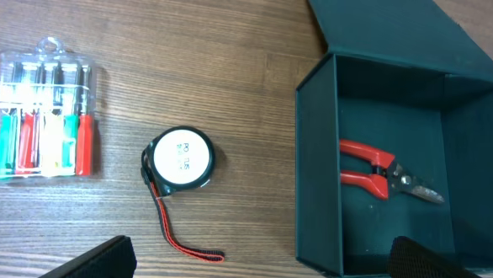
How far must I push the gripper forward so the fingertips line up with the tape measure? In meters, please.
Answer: Approximately 0.128 meters
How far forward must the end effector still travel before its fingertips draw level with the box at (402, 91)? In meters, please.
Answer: Approximately 0.222 meters
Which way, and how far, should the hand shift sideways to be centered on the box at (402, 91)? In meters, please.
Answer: 0.150 meters to the right
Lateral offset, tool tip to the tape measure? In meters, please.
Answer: 0.070 meters to the left
